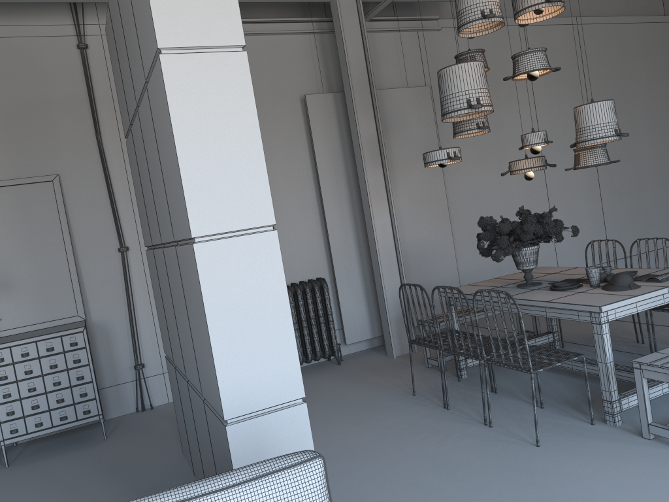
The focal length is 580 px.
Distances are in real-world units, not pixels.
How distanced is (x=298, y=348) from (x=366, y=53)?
10.6 feet

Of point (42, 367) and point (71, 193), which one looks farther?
point (71, 193)

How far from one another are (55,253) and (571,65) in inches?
281

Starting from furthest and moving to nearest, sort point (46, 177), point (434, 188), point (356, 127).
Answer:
1. point (434, 188)
2. point (356, 127)
3. point (46, 177)

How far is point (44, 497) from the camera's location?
4.07 m

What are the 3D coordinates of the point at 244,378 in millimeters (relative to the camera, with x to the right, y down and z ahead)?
(-403, 570, 2601)

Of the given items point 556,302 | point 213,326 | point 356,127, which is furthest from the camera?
point 356,127

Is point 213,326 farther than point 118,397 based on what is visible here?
No

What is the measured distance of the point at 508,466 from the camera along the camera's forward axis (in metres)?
3.40

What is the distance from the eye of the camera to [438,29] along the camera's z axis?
286 inches

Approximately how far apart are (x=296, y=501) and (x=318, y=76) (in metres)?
5.71

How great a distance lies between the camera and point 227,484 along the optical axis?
1.64 meters

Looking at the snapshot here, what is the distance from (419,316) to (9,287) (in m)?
4.37

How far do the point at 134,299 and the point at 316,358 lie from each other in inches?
78.9

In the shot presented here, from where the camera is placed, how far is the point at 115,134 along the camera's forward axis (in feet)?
19.0

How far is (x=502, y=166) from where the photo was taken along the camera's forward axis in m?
7.73

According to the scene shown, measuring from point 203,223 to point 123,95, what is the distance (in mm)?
1871

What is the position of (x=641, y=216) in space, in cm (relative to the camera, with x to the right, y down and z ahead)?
(464, -53, 877)

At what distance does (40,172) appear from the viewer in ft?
18.1

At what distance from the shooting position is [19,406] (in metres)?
4.84

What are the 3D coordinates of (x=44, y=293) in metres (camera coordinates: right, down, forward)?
(-2.71, 0.40, 5.41)

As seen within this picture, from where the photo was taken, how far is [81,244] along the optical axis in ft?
18.6
